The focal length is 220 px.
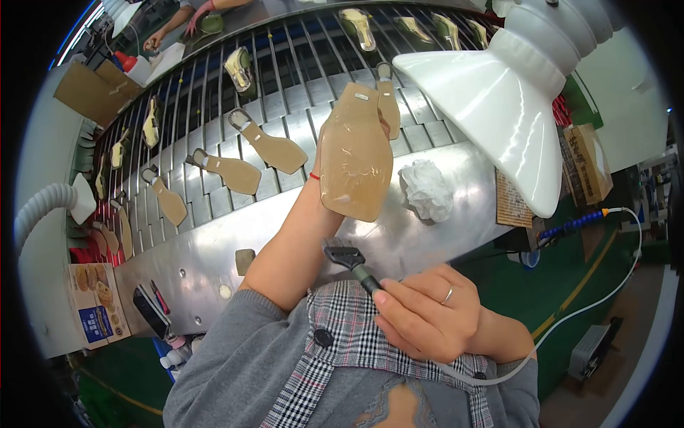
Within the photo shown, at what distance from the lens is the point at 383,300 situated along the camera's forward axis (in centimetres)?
16.8

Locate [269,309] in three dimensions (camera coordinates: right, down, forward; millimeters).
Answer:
(-103, 112, 244)

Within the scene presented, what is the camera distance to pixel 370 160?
8.46 inches

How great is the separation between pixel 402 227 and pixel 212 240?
0.418 m

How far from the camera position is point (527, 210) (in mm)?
446

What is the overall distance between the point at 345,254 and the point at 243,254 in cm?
29.6

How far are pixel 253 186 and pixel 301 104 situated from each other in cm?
24.8

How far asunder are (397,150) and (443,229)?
0.213m

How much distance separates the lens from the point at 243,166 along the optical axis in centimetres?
48.2

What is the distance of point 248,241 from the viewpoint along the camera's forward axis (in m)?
0.417

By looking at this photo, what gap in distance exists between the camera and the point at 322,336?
0.179 m

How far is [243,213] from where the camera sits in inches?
16.74

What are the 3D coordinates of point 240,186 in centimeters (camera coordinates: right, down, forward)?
(-26.7, -7.9, 47.6)

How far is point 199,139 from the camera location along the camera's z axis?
48.8 centimetres

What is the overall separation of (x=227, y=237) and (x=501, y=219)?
2.080 feet

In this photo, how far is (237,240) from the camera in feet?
1.371

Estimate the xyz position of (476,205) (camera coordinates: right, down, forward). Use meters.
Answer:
(0.283, -0.032, 0.438)
